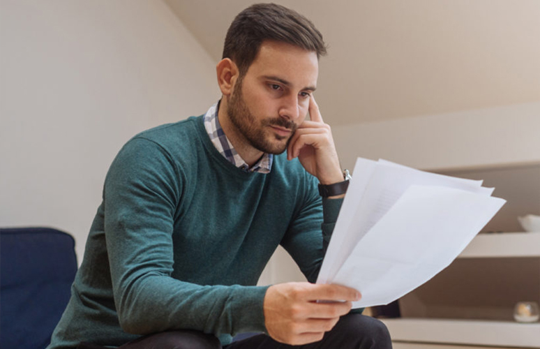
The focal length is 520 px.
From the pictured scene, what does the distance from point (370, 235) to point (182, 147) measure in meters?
0.52

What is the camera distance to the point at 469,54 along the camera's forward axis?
7.91 feet

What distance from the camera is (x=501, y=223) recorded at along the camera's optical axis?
3305 mm

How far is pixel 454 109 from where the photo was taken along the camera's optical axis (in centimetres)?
269

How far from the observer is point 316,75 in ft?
3.60

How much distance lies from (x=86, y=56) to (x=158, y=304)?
1.48 m

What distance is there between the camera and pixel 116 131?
209 cm

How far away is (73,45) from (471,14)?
1.66m

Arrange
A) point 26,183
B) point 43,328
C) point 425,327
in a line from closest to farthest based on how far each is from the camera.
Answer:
point 43,328 < point 26,183 < point 425,327

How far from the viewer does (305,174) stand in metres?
1.23

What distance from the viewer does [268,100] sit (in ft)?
3.51

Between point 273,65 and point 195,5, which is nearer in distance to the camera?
point 273,65

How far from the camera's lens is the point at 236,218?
3.59 feet

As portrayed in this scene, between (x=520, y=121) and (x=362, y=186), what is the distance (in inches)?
88.6

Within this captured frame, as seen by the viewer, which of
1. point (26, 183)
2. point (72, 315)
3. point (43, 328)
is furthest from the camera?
point (26, 183)

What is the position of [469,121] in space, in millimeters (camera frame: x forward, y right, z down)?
(2670, 1034, -276)

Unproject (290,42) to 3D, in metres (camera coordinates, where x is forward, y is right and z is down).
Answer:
(1.06, 0.04, -0.27)

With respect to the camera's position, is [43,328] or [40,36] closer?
[43,328]

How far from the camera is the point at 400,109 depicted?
2.79m

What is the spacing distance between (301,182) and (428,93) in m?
1.68

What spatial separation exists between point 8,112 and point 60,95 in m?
0.24

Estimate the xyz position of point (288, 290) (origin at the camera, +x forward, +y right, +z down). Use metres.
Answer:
(0.68, 0.02, 0.15)

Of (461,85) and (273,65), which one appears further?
(461,85)
